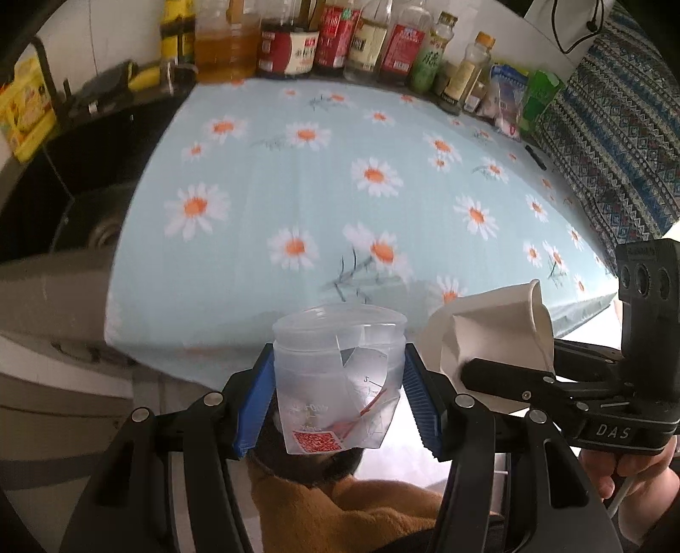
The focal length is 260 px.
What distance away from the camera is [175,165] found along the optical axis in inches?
8.66

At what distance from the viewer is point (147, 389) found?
2.535 ft

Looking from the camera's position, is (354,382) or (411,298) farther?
(411,298)

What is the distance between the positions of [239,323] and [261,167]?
15.9 centimetres

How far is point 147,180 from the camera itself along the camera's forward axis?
0.669 ft

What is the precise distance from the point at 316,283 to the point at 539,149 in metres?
0.771

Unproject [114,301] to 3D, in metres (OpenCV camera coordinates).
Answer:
(-0.183, 0.014, 0.153)

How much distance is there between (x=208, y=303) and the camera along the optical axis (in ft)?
0.574

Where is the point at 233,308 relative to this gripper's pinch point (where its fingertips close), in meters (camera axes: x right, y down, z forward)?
(-0.077, -0.017, 0.048)

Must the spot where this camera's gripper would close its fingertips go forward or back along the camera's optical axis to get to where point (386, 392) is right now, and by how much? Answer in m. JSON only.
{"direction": "back", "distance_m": 0.040}

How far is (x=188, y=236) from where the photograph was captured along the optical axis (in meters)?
0.192

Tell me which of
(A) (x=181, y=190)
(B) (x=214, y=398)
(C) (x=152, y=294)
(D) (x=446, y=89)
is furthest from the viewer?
(D) (x=446, y=89)

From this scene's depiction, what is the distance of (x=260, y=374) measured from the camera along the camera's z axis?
0.291ft

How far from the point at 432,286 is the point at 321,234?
10.7 centimetres

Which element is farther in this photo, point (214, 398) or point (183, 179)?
point (183, 179)

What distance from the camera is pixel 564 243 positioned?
328 millimetres

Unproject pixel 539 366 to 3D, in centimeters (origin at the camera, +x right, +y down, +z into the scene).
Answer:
(11.2, 4.6, 11.1)

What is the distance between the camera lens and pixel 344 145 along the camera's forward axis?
28.2 cm

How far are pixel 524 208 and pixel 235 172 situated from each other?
407 mm

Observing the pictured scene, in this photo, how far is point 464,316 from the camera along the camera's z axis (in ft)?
0.427

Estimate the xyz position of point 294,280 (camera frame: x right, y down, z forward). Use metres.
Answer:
(-0.035, -0.003, 0.198)

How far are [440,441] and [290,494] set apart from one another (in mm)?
476

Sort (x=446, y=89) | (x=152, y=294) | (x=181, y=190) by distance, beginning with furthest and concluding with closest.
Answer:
1. (x=446, y=89)
2. (x=181, y=190)
3. (x=152, y=294)

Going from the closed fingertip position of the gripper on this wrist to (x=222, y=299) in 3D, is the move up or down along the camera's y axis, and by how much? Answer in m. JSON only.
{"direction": "up", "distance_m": 0.023}

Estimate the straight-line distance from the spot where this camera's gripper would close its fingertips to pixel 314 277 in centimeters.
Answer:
8.5

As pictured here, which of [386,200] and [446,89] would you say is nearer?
[386,200]

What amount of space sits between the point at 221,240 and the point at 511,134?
0.642 meters
